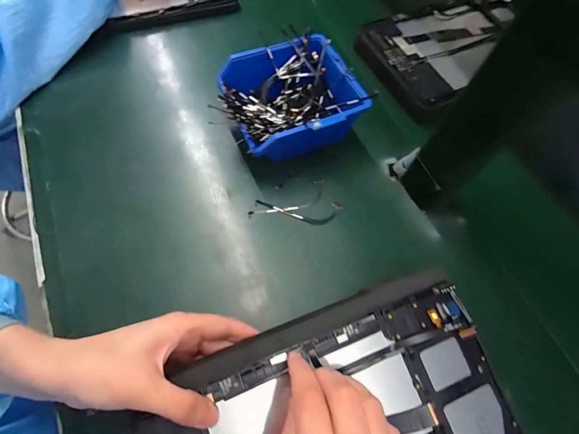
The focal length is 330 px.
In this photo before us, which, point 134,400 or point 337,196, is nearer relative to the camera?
point 134,400

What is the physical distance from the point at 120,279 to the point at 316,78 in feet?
0.92

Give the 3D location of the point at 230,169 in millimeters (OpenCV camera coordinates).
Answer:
(-61, -50, 342)

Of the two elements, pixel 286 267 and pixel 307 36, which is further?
pixel 307 36

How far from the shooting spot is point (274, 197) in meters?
0.33

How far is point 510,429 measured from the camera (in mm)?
231

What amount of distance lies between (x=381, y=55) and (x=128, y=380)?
42.6 centimetres

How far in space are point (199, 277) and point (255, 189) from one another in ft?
0.34

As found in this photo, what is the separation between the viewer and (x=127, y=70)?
399 mm

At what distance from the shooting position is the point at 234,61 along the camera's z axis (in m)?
0.33

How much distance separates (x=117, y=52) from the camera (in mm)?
410

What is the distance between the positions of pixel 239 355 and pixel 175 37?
15.68 inches

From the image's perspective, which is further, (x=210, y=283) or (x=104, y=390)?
(x=210, y=283)

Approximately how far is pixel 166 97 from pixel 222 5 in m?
0.16

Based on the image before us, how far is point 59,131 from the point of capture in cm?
35.6

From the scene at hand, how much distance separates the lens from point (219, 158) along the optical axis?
34.6 cm

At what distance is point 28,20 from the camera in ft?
1.15

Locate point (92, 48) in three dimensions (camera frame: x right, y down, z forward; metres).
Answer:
(-0.241, -0.206, 0.401)

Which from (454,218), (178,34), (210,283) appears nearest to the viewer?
(210,283)

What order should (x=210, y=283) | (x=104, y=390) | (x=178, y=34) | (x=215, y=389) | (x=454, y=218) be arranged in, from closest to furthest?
(x=104, y=390) < (x=215, y=389) < (x=210, y=283) < (x=454, y=218) < (x=178, y=34)

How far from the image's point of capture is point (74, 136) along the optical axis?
357 millimetres

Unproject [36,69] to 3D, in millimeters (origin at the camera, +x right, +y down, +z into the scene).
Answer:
(-281, -164, 363)

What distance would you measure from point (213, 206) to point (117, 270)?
103 millimetres
